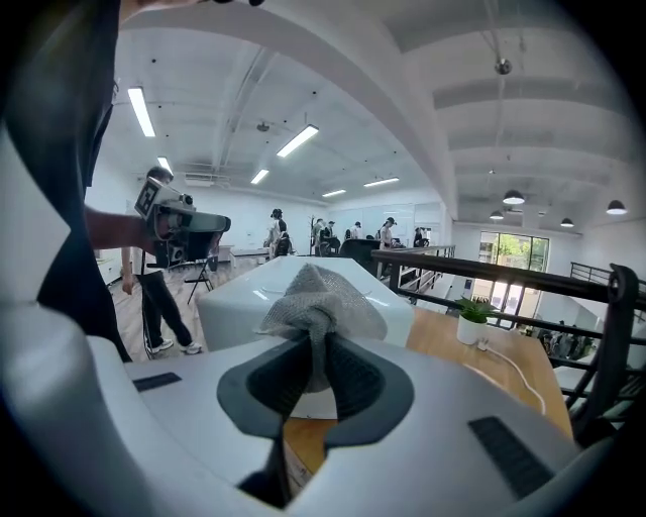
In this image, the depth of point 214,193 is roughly 437 centimetres.
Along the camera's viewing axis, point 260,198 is 528 centimetres out.
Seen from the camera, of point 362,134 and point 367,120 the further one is point 362,134.
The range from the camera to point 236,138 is 300 centimetres.
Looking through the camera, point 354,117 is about 249 centimetres away.
